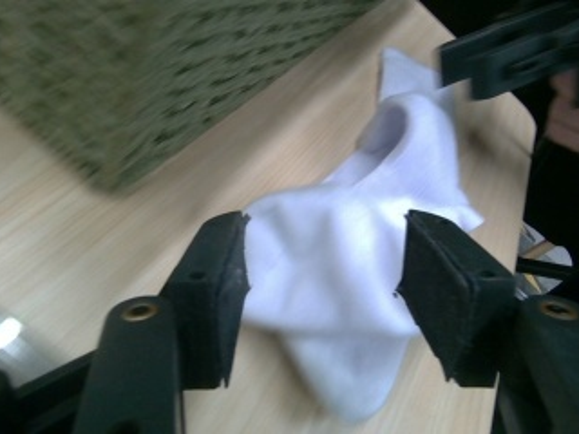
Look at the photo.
**In this image, is the sock seen at 339,272 over 7 cm away from the camera?
[A] Yes
[B] No**
A

**What's the 3D distance the surface at 426,111 to the sock seen at 339,272?
[A] 11 cm
[B] 7 cm**
A

**Any idea how far the surface at 456,367 is from the surface at 290,20?
[A] 73 cm
[B] 26 cm
[C] 15 cm
[D] 43 cm**
C

**Pick the nearer of the surface at 290,20 and the surface at 456,367.
[A] the surface at 290,20
[B] the surface at 456,367**
B

